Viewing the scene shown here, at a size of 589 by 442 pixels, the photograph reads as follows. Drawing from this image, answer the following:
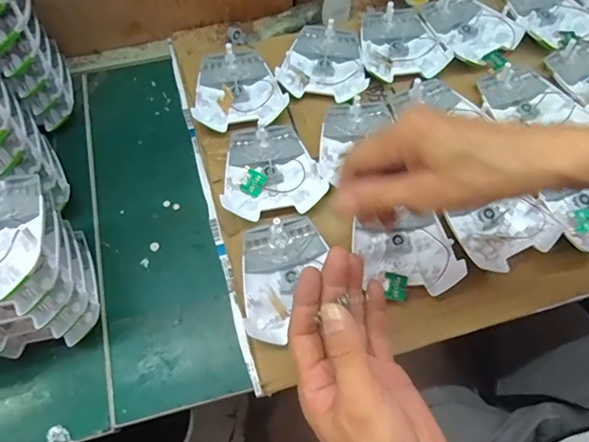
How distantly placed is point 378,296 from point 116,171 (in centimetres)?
31.0

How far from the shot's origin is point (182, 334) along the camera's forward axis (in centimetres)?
39.9

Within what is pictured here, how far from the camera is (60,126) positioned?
1.592 ft

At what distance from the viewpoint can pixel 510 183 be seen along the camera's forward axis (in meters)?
0.26

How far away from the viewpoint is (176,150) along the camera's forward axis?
0.48 m

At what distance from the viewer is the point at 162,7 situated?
509 millimetres

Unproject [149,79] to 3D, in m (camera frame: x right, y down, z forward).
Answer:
(-0.174, -0.169, 0.523)

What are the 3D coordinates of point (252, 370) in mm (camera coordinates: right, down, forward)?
(-37, 131, 383)

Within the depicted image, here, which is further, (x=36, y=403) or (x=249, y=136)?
(x=249, y=136)

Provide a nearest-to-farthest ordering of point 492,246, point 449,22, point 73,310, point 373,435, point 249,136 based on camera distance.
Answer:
point 373,435 < point 73,310 < point 492,246 < point 249,136 < point 449,22

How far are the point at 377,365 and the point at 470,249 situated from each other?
0.17 meters

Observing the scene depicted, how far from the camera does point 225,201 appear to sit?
41.5cm

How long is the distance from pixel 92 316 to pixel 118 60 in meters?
0.32

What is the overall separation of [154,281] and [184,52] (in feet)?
0.94

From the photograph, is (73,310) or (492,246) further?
(492,246)

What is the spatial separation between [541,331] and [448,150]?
0.43 meters

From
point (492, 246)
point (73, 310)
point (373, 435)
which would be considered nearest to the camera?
point (373, 435)

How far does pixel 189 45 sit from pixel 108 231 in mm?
253

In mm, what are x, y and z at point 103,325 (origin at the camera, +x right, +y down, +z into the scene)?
(-175, 96, 399)

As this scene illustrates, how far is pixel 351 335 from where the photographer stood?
0.920 feet

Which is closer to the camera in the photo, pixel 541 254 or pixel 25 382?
pixel 25 382

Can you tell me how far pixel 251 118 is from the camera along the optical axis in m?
0.47

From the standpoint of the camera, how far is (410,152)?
0.885 ft
